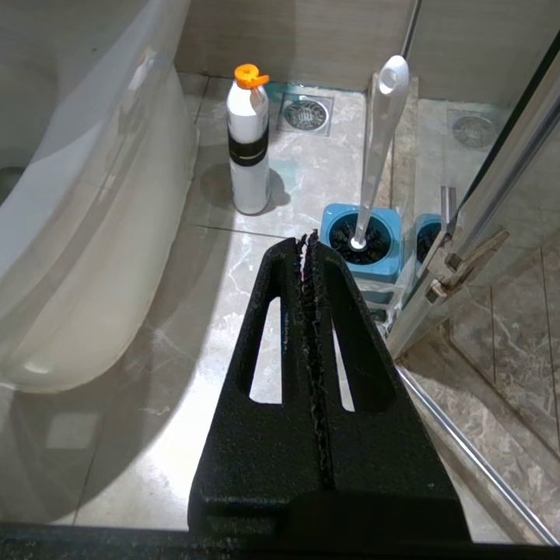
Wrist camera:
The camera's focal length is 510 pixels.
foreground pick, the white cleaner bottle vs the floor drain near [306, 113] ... white cleaner bottle
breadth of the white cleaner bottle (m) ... 0.053
